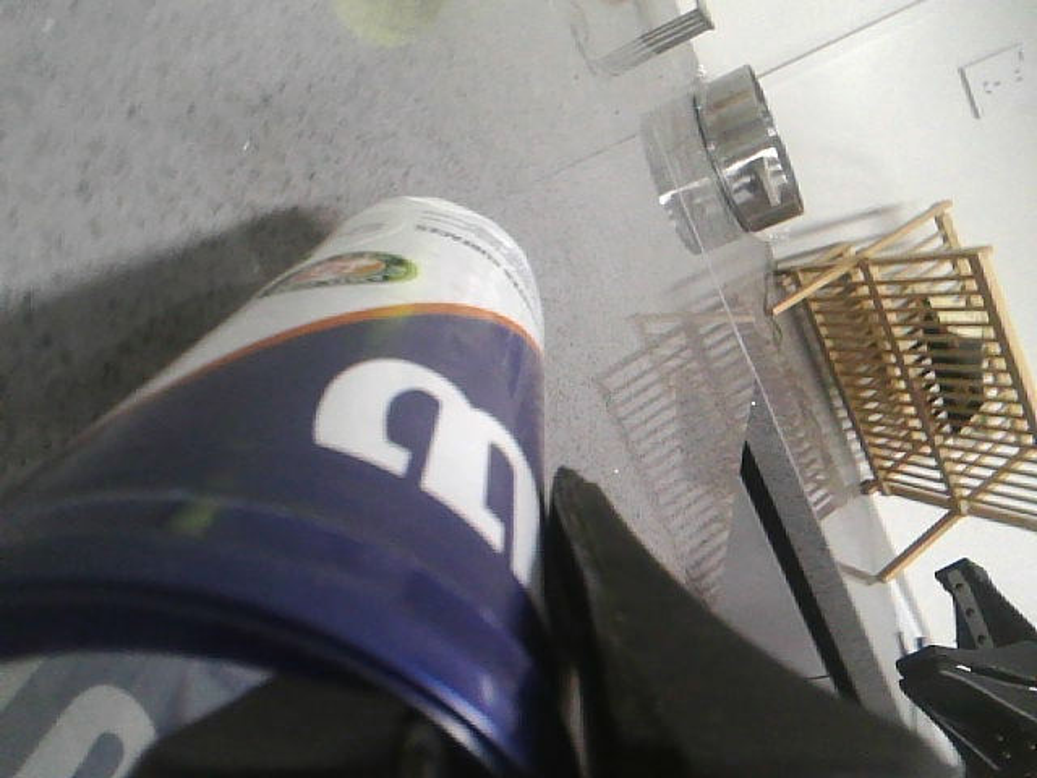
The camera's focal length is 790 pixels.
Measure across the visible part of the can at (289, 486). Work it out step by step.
True span ≈ 6.2 cm
Endpoints: (23, 486), (541, 486)
Span in pixels = 541 − 23 = 518 px
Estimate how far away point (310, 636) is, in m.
0.070
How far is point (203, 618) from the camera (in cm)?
7.0
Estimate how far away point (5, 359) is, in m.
0.170
